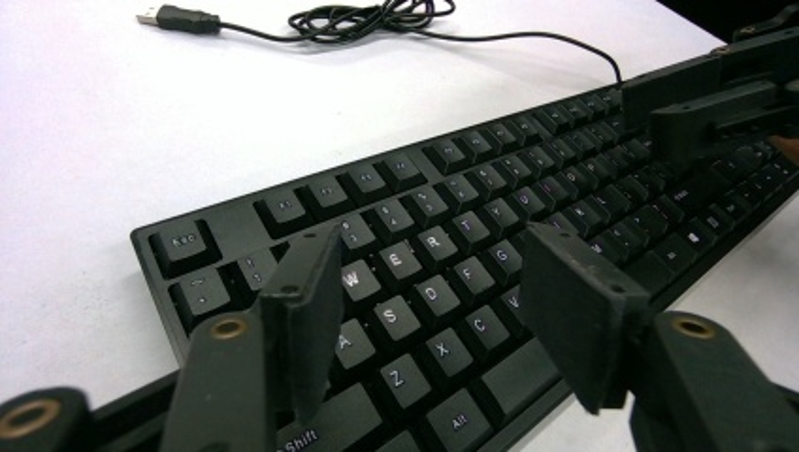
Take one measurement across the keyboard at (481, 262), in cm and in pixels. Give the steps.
Physical span ≈ 13.3 cm
Edge pixels: (442, 135), (533, 427)
Span in the image = sqrt((533 - 442)^2 + (427 - 135)^2) = 306 px
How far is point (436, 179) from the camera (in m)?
0.19
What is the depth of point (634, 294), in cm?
6.8
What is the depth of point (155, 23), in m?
0.24
